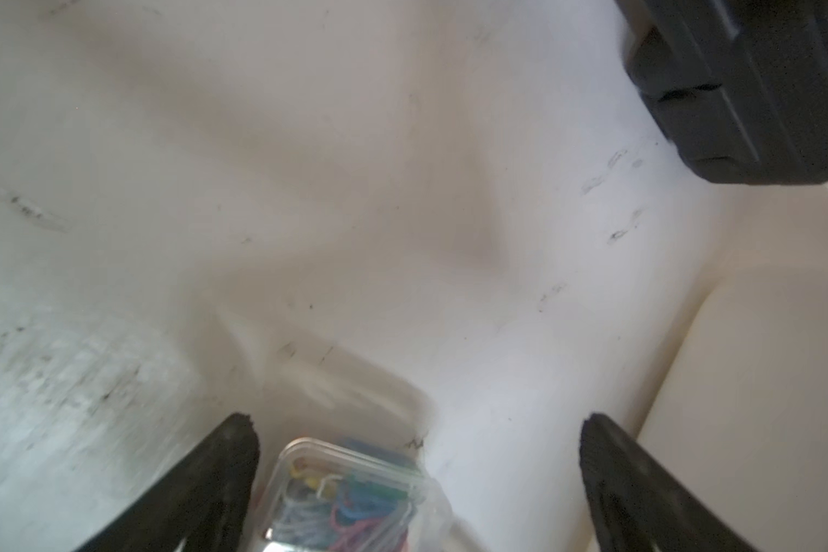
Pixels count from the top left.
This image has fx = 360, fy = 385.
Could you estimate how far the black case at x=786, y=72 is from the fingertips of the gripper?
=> 14.2 centimeters
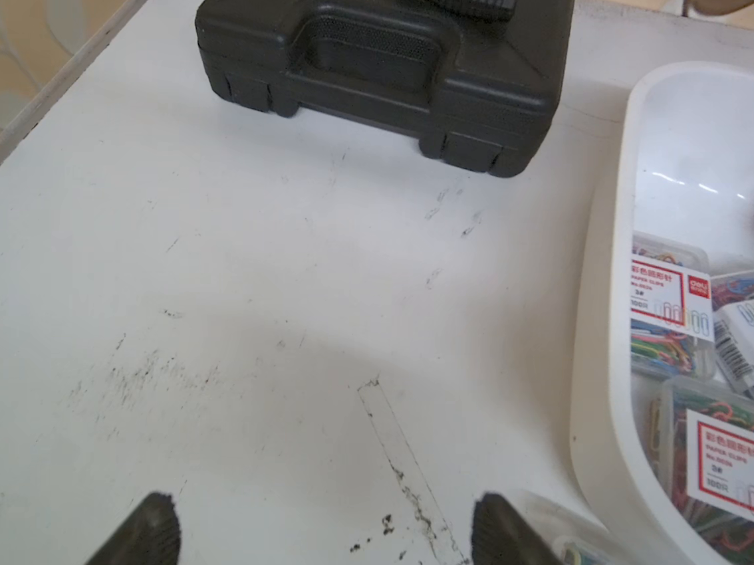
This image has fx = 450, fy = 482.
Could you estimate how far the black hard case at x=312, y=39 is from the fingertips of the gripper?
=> 27.7 centimeters
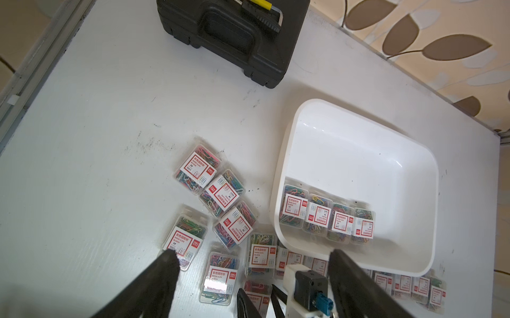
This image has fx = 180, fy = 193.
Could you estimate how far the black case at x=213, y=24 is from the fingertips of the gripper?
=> 35.5 centimeters
